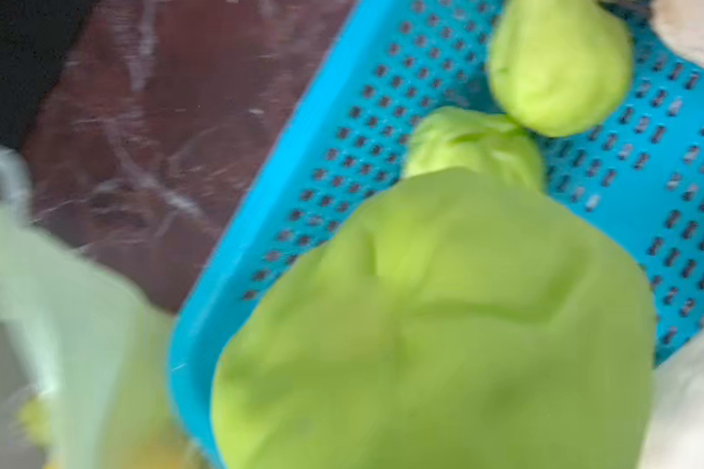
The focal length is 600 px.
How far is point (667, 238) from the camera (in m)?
0.300
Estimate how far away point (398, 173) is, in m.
0.314
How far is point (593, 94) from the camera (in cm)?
27.1
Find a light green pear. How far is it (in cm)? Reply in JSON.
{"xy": [562, 44], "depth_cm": 26.7}
